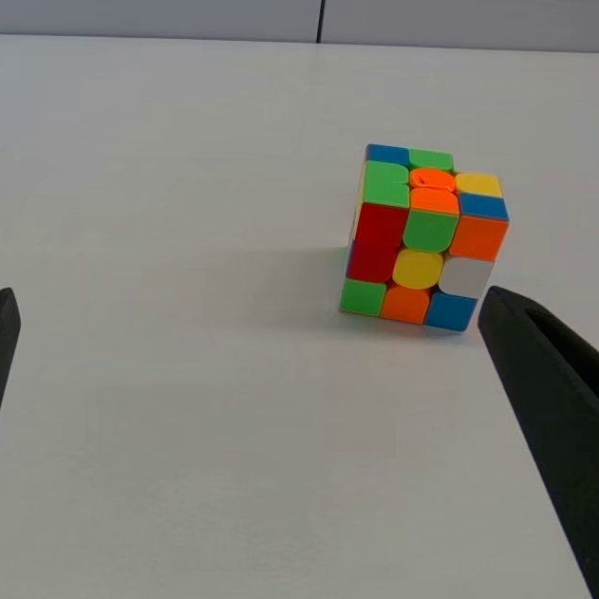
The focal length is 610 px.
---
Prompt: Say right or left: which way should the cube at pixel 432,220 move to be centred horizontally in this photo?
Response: left

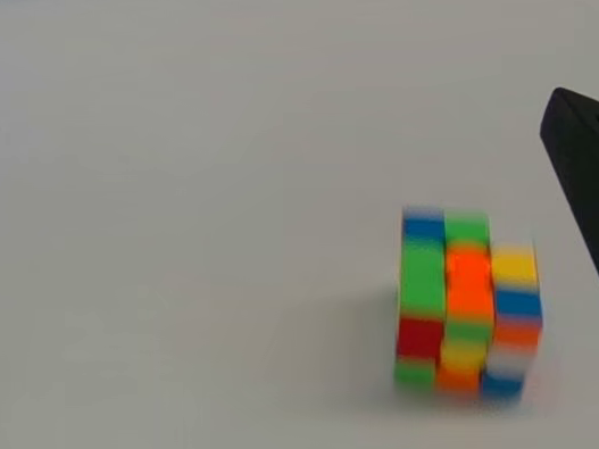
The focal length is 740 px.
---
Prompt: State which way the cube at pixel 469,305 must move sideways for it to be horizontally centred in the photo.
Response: left

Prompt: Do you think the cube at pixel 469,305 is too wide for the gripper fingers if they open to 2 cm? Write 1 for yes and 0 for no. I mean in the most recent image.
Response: 1

